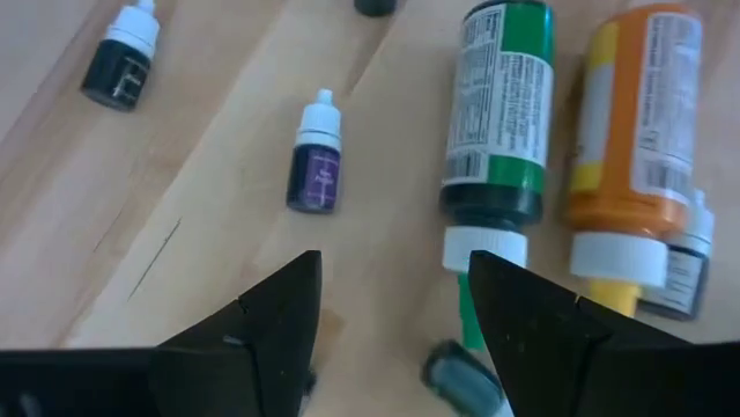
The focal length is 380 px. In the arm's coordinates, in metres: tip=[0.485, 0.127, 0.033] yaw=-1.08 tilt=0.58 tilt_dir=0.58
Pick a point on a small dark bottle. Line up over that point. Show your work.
Small dark bottle: at (463, 377)
Where the gripper would land: (401, 277)
Offset right in the picture ≈ 0.019 m
Offset up in the picture ≈ -0.033 m
Picture right, in the arm's axes = (cos(yaw), sin(yaw)) = (cos(-1.08), sin(-1.08)) = (0.471, -0.882)
Picture up, in the arm's axes = (-sin(yaw), cos(yaw)) = (0.882, 0.471)
Move = offset right · picture right + offset up · picture up = 0.019 · (0.471, -0.882) + (-0.033) · (0.882, 0.471) = (-0.020, -0.032) m
Target = tip + move = (0.485, 0.127) + (-0.020, -0.032) = (0.465, 0.095) m
Length of the move = √((-0.020)² + (-0.032)²) = 0.038 m
Lined up already (within 0.02 m)? 0.038 ≥ 0.02, so no
